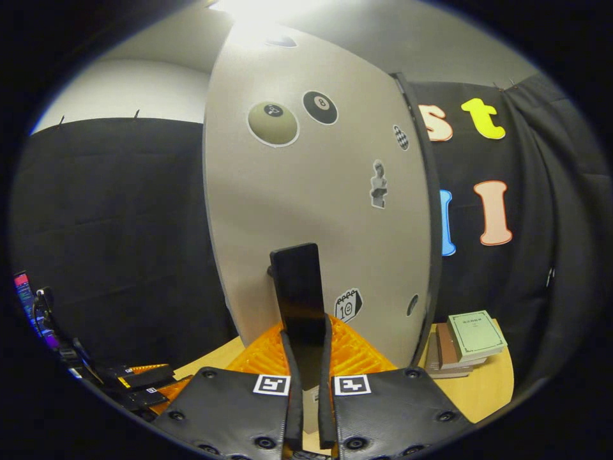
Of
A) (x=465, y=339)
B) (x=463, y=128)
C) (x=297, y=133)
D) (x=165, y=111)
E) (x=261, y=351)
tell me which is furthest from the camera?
(x=165, y=111)

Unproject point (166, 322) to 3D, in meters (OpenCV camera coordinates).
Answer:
(-0.621, 0.454, 0.657)

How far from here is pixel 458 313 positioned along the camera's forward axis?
70.8 centimetres

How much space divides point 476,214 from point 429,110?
1.907ft

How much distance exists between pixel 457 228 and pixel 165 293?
1287mm

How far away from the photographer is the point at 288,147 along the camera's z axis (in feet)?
0.43

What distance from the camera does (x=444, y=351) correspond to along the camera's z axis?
43.9cm

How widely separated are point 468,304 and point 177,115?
2216mm

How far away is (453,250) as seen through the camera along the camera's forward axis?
0.71 metres

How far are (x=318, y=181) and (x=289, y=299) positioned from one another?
0.303 ft

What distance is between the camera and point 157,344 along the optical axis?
0.59 meters

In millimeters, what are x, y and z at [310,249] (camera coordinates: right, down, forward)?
(2, 12, 112)

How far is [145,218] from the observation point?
678 millimetres

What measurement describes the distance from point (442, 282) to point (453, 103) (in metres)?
0.97

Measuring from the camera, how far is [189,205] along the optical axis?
0.83m

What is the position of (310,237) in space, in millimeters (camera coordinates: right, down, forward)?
(3, 6, 139)

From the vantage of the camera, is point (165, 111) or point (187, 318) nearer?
point (187, 318)

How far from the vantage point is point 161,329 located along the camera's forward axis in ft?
2.06

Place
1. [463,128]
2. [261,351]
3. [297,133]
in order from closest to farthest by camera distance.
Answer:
1. [261,351]
2. [297,133]
3. [463,128]

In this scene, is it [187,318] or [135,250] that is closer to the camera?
[135,250]

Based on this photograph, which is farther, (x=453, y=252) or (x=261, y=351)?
(x=453, y=252)

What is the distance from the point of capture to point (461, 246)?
69.1 cm

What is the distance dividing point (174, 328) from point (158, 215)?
574 millimetres
